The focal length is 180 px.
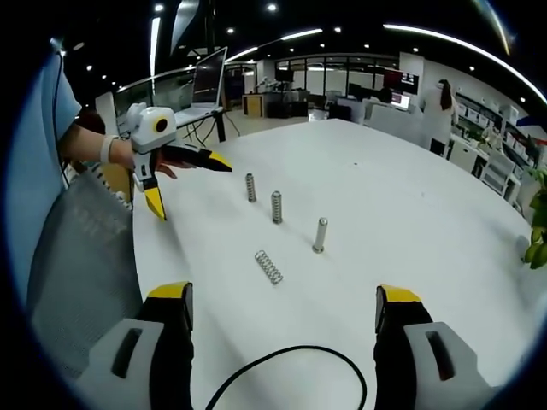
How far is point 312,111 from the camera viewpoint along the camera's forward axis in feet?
15.343

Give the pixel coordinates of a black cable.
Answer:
(306, 348)

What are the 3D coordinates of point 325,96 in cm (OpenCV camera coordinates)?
(133.6, -339.6, 459.2)

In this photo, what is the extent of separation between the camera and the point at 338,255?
9.84 inches

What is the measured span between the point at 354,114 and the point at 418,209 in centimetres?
445.8

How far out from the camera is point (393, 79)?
2.018 meters

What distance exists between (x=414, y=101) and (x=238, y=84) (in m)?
5.155

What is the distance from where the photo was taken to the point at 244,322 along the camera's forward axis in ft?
0.580

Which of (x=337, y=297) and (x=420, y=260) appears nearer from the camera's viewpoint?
(x=337, y=297)

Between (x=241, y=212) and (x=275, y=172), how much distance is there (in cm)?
16.9

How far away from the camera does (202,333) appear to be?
0.527 feet

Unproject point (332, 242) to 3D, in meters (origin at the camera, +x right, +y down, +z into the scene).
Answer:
(0.081, 0.052, 0.270)

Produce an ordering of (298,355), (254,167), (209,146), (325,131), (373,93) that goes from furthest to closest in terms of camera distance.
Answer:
(373,93), (325,131), (209,146), (254,167), (298,355)

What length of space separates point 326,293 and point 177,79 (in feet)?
21.415

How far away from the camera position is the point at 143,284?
0.202m

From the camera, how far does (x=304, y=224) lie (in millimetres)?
304

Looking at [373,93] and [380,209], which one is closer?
[380,209]

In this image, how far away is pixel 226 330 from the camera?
0.550ft
